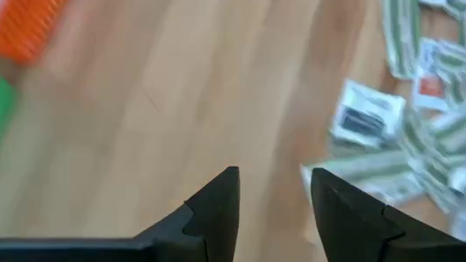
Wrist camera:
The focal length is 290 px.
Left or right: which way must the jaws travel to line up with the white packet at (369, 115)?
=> Right.
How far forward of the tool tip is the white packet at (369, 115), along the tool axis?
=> 5.3 in.
